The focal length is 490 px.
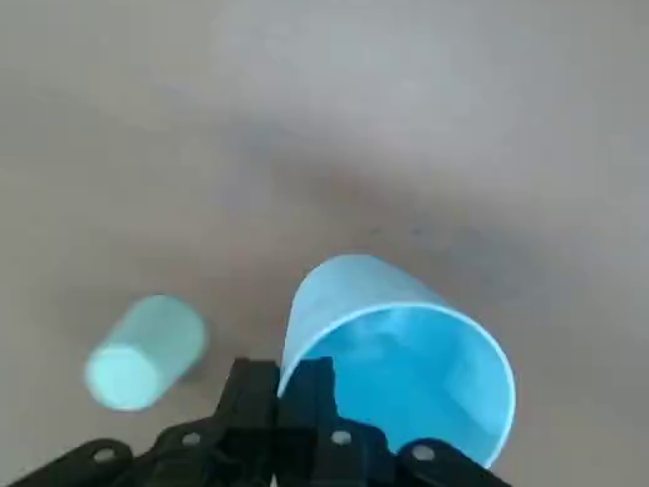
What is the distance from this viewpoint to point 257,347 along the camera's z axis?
43.7cm

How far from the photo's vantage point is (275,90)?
0.38m

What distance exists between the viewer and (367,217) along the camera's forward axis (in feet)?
1.31

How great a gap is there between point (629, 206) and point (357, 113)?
8.82 inches

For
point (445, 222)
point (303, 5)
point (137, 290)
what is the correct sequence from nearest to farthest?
point (303, 5), point (445, 222), point (137, 290)

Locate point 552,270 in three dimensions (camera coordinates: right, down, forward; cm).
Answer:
(18.5, 2.2, 39.8)

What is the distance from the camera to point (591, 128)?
1.206 ft

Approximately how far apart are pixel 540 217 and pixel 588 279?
0.07 metres

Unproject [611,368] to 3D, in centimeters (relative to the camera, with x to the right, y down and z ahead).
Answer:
(24.2, 10.5, 41.4)

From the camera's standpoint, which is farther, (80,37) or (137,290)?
(137,290)

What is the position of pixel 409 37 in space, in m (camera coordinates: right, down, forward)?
(0.064, -0.156, 0.362)

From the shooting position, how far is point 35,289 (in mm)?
442

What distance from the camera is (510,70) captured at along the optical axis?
362mm

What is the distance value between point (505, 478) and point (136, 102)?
46.6 centimetres

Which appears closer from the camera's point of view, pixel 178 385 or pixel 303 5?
pixel 303 5

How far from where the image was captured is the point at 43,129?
403 mm

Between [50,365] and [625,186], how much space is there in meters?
0.53

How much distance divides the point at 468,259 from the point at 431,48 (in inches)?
6.64

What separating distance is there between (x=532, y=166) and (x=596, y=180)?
50 mm

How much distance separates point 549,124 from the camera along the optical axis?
0.37m

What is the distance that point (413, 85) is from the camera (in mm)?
371

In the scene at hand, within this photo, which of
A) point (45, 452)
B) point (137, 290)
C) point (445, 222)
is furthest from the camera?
point (45, 452)

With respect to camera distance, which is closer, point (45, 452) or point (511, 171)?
point (511, 171)
